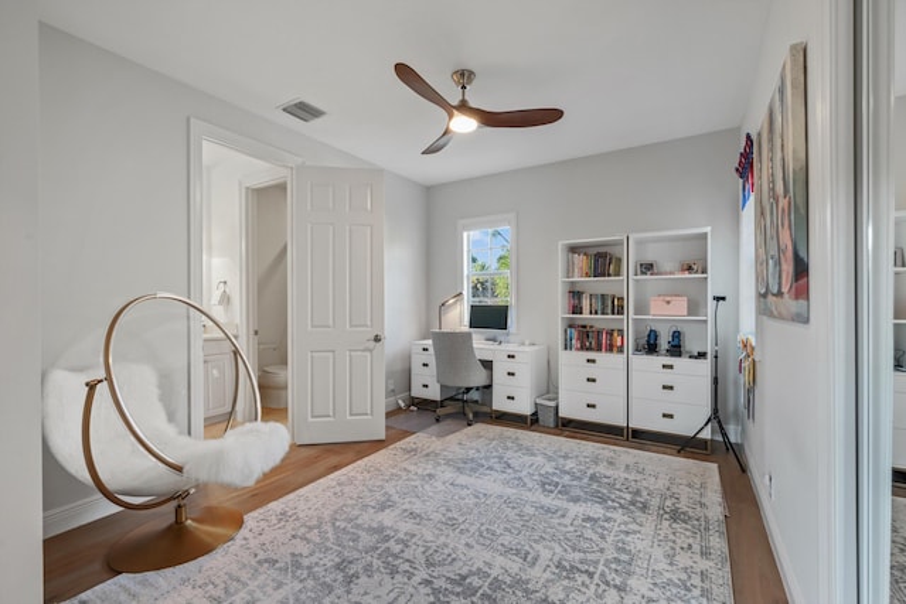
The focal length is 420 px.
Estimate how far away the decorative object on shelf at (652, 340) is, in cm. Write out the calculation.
Endpoints: (652, 327), (651, 354)
Physical size ~ 23.2 cm
Size in pixels = sqrt((652 - 651)**2 + (354 - 327)**2) = 27 px
Depth = focal length * physical size / size in pixels = 420 * 23.2 / 27 = 360.9 cm
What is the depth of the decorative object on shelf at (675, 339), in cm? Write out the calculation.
Endpoints: (674, 326), (674, 356)
Physical size ~ 25.6 cm
Size in pixels = 356 - 326 = 30 px
Depth = focal length * physical size / size in pixels = 420 * 25.6 / 30 = 358.4 cm
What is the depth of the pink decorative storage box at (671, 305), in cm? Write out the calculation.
Endpoints: (649, 305), (688, 305)
Physical size ~ 32.6 cm
Size in pixels = 688 - 649 = 39 px
Depth = focal length * physical size / size in pixels = 420 * 32.6 / 39 = 351.1 cm
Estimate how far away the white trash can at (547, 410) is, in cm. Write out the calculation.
Endpoints: (546, 394), (546, 427)
Physical size ~ 31.5 cm
Size in pixels = 427 - 394 = 33 px
Depth = focal length * physical size / size in pixels = 420 * 31.5 / 33 = 400.9 cm
